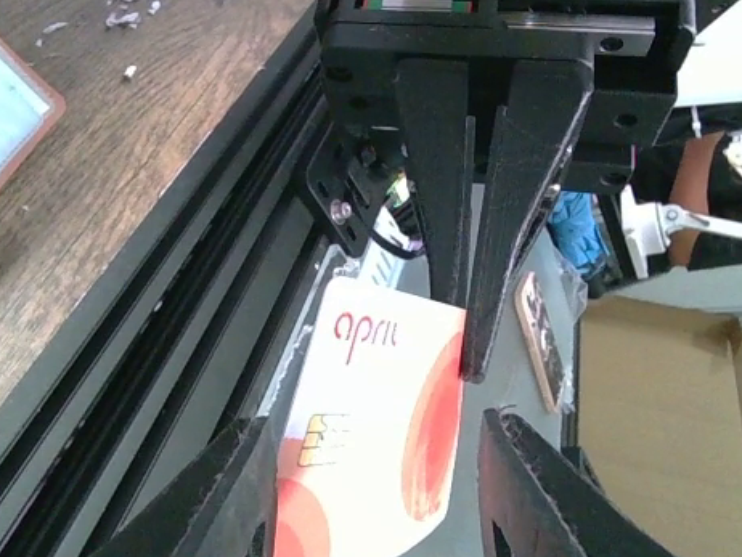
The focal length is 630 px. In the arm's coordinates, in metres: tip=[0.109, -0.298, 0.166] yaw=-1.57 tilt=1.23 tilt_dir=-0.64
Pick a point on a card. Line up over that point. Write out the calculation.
Card: at (371, 451)
Going straight down, the gripper lands at: (287, 457)
Offset right in the picture: about 0.025 m
Offset up in the picture: about 0.002 m
Picture right, in the arm's axes = (cos(yaw), sin(yaw)) = (cos(-1.57), sin(-1.57)) = (0.001, -1.000)
Picture up, in the arm's axes = (-sin(yaw), cos(yaw)) = (1.000, 0.001)
Move = offset right * picture right + offset up * picture up = 0.025 * (0.001, -1.000) + 0.002 * (1.000, 0.001) = (0.002, -0.025) m
Target = tip + move = (0.109, -0.298) + (0.002, -0.025) = (0.111, -0.323) m
Length of the move = sqrt(0.002^2 + (-0.025)^2) = 0.025 m
Lined up before moving (within 0.02 m)? 0.025 >= 0.02, so no
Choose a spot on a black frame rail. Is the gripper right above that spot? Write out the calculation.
Black frame rail: at (159, 315)
Going straight down, the gripper lands at: (287, 457)
Offset right in the picture: about 0.089 m, after correcting for the viewing angle (in raw pixels, the point is left of the landing spot)
Offset up in the picture: about 0.067 m
Picture right, in the arm's axes = (cos(yaw), sin(yaw)) = (cos(-1.57), sin(-1.57)) = (0.001, -1.000)
Picture up, in the arm's axes = (-sin(yaw), cos(yaw)) = (1.000, 0.001)
Move = offset right * picture right + offset up * picture up = 0.089 * (0.001, -1.000) + 0.067 * (1.000, 0.001) = (0.067, -0.089) m
Target = tip + move = (0.109, -0.298) + (0.067, -0.089) = (0.176, -0.387) m
Length of the move = sqrt(0.067^2 + (-0.089)^2) = 0.111 m
Lined up (within 0.02 m)? 0.111 >= 0.02, so no
